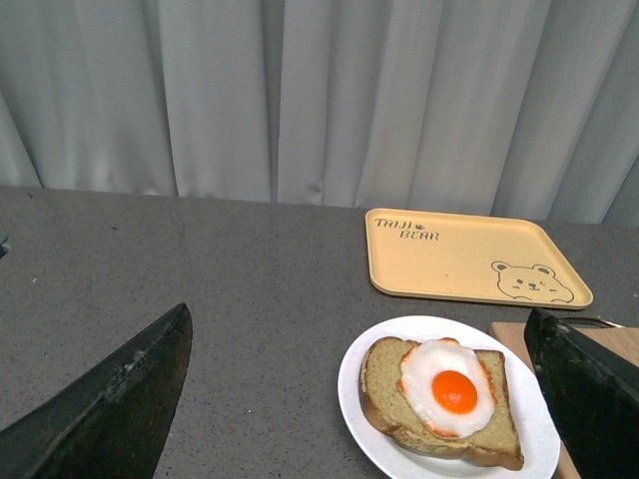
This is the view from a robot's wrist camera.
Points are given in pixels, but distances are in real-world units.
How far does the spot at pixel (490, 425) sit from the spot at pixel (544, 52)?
56.2 cm
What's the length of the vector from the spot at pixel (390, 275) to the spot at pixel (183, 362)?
50.4 cm
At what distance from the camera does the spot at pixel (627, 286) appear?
59.5 cm
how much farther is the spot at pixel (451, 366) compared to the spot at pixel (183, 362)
28.6 cm
